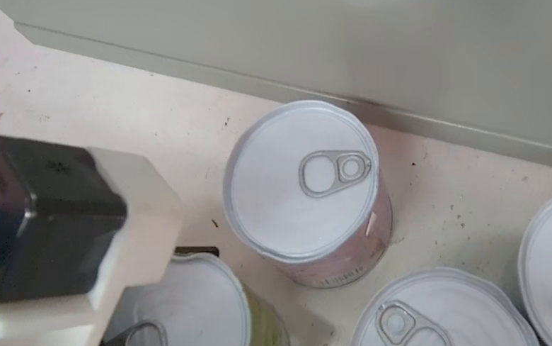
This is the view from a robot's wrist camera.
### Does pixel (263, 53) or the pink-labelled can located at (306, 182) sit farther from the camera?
pixel (263, 53)

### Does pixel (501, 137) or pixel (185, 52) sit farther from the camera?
pixel (185, 52)

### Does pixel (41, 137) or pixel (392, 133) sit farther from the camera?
pixel (41, 137)

